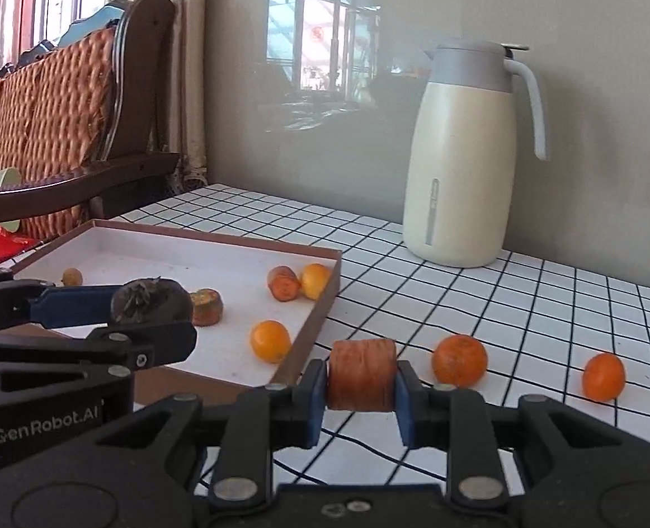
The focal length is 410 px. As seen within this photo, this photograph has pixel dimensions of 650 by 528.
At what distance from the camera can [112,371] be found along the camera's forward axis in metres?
0.11

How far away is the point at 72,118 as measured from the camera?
0.74 metres

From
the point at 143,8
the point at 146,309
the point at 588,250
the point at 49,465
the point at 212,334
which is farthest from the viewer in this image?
the point at 143,8

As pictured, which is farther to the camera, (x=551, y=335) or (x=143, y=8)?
(x=143, y=8)

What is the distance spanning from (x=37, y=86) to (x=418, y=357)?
123.2cm

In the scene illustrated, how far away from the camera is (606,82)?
16.56 inches

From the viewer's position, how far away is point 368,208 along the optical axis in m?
0.69

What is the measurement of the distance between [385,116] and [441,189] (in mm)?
221

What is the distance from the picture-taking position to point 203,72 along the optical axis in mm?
787

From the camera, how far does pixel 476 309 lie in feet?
1.33

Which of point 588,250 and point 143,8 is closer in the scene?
point 588,250

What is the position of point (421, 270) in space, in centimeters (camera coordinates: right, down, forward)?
(11.3, 0.7, 48.2)

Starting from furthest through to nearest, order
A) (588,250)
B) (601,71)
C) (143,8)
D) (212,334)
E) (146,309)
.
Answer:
(143,8) > (588,250) > (601,71) > (212,334) > (146,309)

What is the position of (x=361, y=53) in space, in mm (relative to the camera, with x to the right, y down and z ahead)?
(53, -336, 605)

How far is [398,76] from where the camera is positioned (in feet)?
1.92

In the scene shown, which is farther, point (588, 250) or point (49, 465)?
point (588, 250)

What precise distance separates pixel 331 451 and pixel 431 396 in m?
0.17

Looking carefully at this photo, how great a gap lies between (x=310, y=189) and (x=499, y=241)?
36.7 cm

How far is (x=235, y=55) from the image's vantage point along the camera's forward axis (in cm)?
73.6

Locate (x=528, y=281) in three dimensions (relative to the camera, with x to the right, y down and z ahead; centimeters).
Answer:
(24.4, 2.0, 46.1)

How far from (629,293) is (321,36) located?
61.2 cm

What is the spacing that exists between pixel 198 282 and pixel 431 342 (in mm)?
247

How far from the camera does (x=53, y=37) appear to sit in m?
1.53
